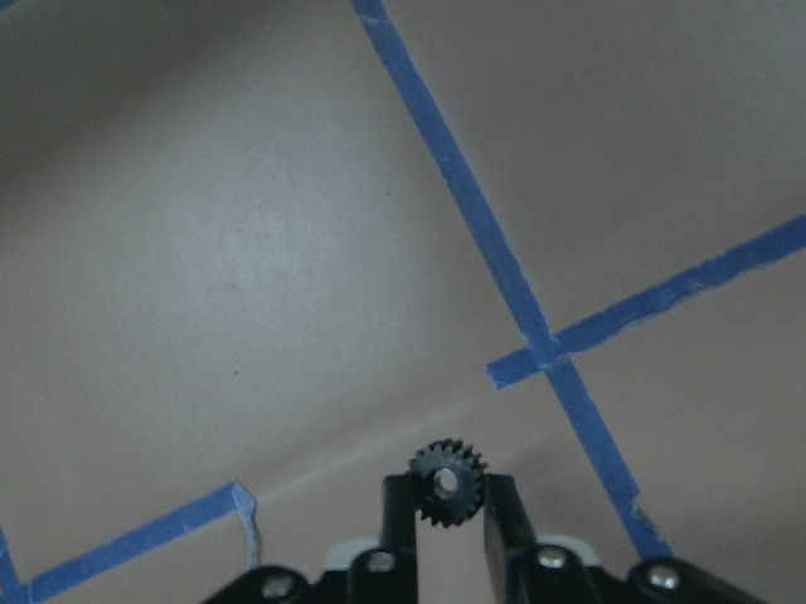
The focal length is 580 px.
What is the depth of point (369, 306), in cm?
21.4
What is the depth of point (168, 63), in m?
0.24
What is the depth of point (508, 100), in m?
0.21
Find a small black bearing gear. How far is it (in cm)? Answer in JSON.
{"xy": [446, 468], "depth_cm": 15.6}
